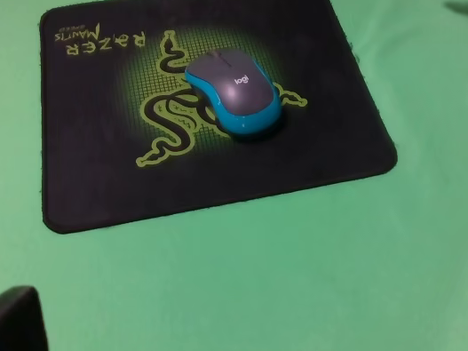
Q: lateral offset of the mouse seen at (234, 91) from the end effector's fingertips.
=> 1.1 cm left
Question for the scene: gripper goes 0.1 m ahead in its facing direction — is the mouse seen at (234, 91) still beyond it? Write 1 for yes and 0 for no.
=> 1
